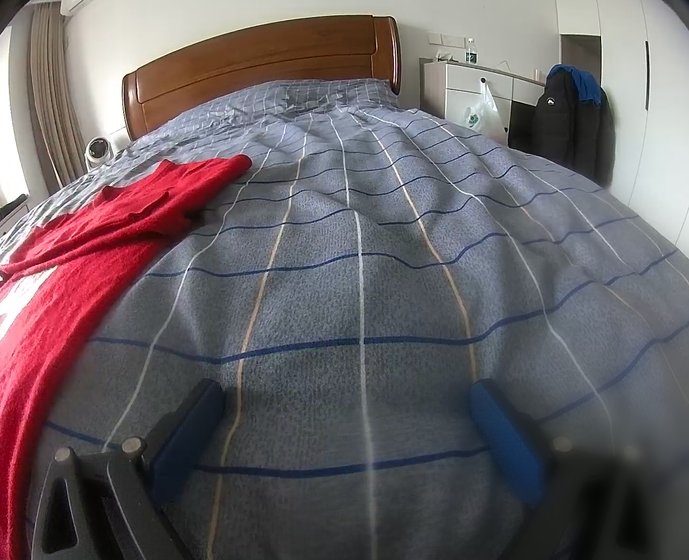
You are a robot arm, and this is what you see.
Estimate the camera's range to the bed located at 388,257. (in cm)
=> 15.2 cm.
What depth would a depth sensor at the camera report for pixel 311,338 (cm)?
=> 10.7 cm.
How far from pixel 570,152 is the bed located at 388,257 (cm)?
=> 170.2 cm.
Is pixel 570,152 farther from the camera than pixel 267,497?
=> Yes.
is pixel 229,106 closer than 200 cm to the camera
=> Yes.
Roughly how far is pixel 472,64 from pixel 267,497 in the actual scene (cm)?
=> 175.7 cm.
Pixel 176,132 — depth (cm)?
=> 107.8 cm.
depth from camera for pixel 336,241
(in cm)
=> 16.6 cm.
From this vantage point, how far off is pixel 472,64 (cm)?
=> 111.8 cm.
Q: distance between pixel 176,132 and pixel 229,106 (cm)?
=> 27.9 cm.
